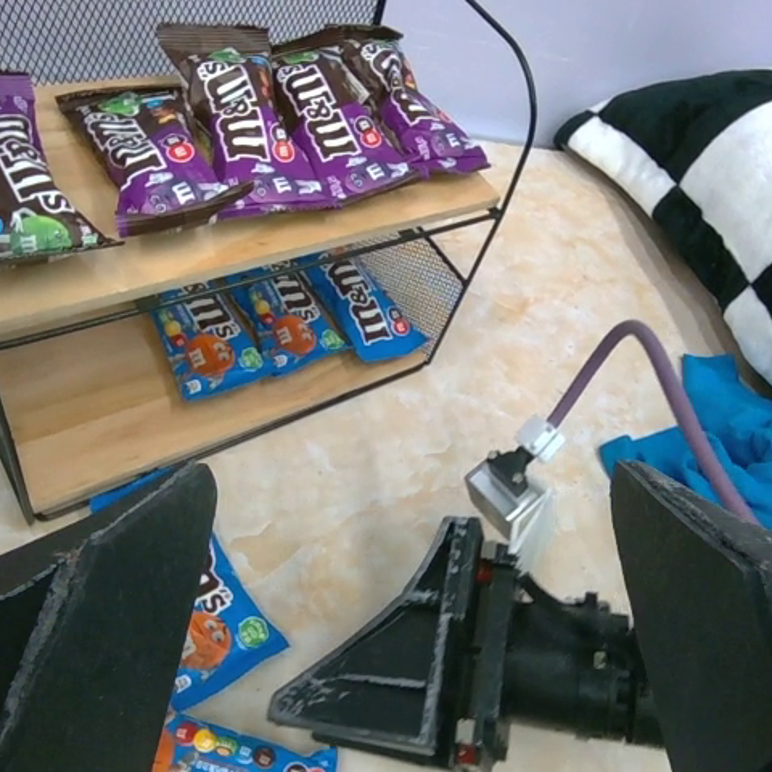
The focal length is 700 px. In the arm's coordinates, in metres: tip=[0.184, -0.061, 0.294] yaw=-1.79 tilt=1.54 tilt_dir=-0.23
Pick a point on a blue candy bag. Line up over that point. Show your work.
Blue candy bag: pixel (383, 336)
Where the gripper would land: (259, 746)
Gap right in the picture ≈ 0.052 m
Gap up in the picture ≈ 0.270 m
Picture right, in the arm's axes = (cos(yaw), sin(yaw)) = (cos(-1.79), sin(-1.79)) = (-0.217, -0.976)
Picture up, in the arm's axes = (-sin(yaw), cos(yaw)) = (0.976, -0.217)
Move = gap right · picture right + gap up · picture up = 0.052 · (-0.217, -0.976) + 0.270 · (0.976, -0.217) = (0.252, -0.109) m
Goal = tip + move = (0.184, -0.061) + (0.252, -0.109) = (0.436, -0.170) m
Distance to move = √(0.252² + (-0.109)²) = 0.275 m
Lined up to begin with (within 0.02 m)? 0.275 ≥ 0.02, so no
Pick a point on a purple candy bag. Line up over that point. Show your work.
Purple candy bag: pixel (217, 55)
Where the gripper would land: (259, 746)
Gap right in the picture ≈ -0.085 m
Gap up in the picture ≈ 0.296 m
Picture right, in the arm's axes = (cos(yaw), sin(yaw)) = (cos(-1.79), sin(-1.79)) = (-0.217, -0.976)
Picture up, in the arm's axes = (-sin(yaw), cos(yaw)) = (0.976, -0.217)
Move = gap right · picture right + gap up · picture up = -0.085 · (-0.217, -0.976) + 0.296 · (0.976, -0.217) = (0.307, 0.019) m
Goal = tip + move = (0.184, -0.061) + (0.307, 0.019) = (0.491, -0.042) m
Distance to move = √(0.307² + 0.019²) = 0.308 m
Lined up to begin with (within 0.02 m)? 0.308 ≥ 0.02, so no
